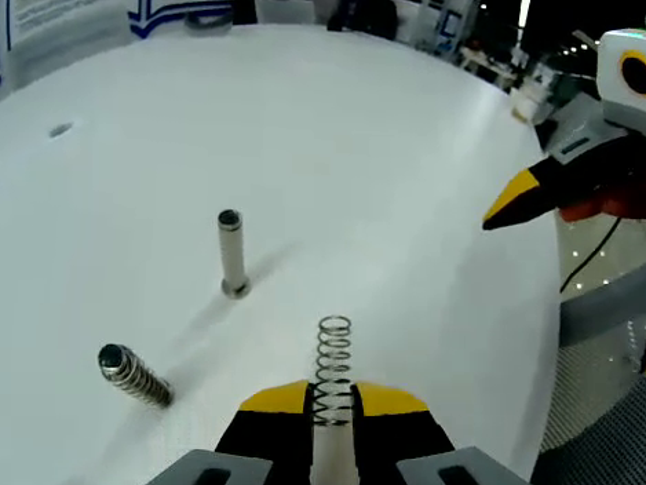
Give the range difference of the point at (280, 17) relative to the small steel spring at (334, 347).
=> 934 millimetres.
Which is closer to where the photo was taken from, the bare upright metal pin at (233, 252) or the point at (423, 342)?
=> The bare upright metal pin at (233, 252).
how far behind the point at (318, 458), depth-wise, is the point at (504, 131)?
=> 440 millimetres.
